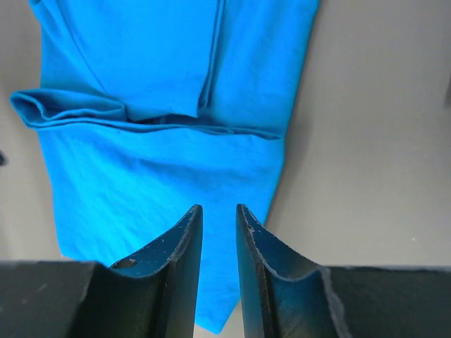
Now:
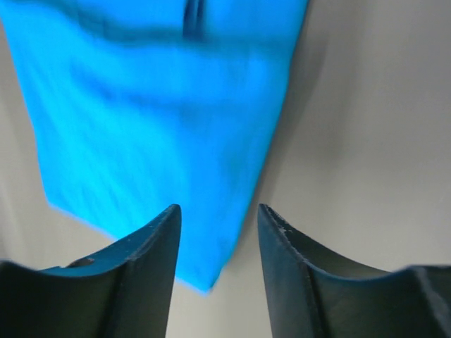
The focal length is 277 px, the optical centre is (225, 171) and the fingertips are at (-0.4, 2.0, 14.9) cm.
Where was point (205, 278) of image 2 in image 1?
[216, 323]
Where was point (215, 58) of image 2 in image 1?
[223, 137]
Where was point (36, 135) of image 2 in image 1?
[55, 196]
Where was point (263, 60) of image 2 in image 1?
[262, 138]
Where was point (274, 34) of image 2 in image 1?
[270, 120]
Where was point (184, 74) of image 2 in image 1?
[196, 149]
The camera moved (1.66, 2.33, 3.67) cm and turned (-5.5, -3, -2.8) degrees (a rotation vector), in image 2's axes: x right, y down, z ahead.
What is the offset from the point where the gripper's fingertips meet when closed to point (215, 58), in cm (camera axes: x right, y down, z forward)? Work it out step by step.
Match in image 1: (223, 137)
Lens distortion: small
Without the rotation = (223, 137) rotated by (5.5, 3, 2.8) degrees = (240, 110)
Shift in y = 110 - 58 = 52 px
Pixels from centre = 110 - 171 = -61 px
Depth = (focal length × move down - pixels from centre × move ahead) / shift = (277 × 2.33 - (-61) × 3.67) / 52 = (645.41 - (-223.87)) / 52 = 869.28 / 52 = 16.7 cm
Right of the camera = (x - centre x) × depth / focal length = (215 - 225) × 16.7 / 277 = -0.6 cm
Down from the camera = (y - centre y) × depth / focal length = (58 - 171) × 16.7 / 277 = -6.8 cm
Offset = (right, down, depth) - fingertips = (-0.6, -6.8, 16.7) - (-0.4, 2.0, 14.9) = (-0.2, -8.8, 1.8) cm
Would the fingertips close on that exact spot? no
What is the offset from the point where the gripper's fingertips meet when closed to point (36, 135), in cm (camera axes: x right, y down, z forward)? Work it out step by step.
Match in image 1: (55, 196)
Lens distortion: small
Without the rotation = (55, 196) rotated by (5.5, 3, 2.8) degrees = (74, 161)
Shift in x = 74 - 36 = 38 px
Pixels from centre = 74 - 225 = -151 px
Depth = (focal length × move right - pixels from centre × move ahead) / shift = (277 × 1.66 - (-151) × 3.67) / 38 = (459.82 - (-554.17)) / 38 = 1013.99 / 38 = 26.7 cm
Right of the camera ≈ -18.5 cm
Down from the camera ≈ -3.5 cm
Offset = (right, down, depth) - fingertips = (-18.5, -3.5, 26.7) - (-0.4, 2.0, 14.9) = (-18.1, -5.5, 11.8) cm
Would the fingertips close on that exact spot? no
